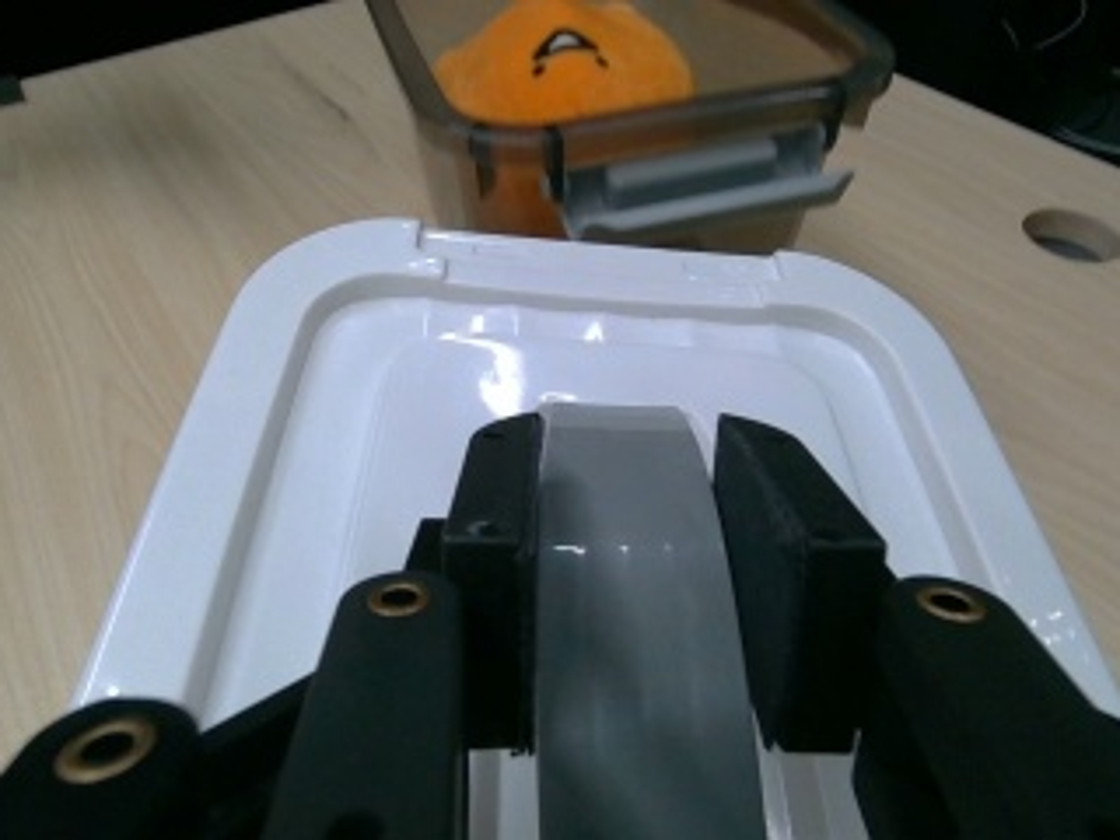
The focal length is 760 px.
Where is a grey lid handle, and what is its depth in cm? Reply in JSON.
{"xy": [698, 187], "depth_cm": 23.8}
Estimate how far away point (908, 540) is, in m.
0.141
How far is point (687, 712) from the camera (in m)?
0.080
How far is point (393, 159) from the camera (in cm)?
46.0
